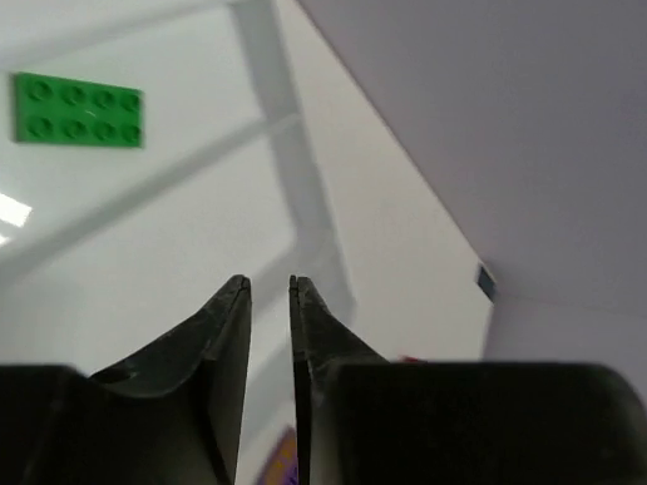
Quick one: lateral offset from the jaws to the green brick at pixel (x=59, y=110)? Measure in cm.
It's 10.4 cm to the left.
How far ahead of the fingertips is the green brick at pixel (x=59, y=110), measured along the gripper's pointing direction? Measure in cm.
Looks like 10.9 cm.
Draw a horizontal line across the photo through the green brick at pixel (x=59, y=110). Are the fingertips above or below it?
The fingertips appear below the green brick at pixel (x=59, y=110) in the photo.
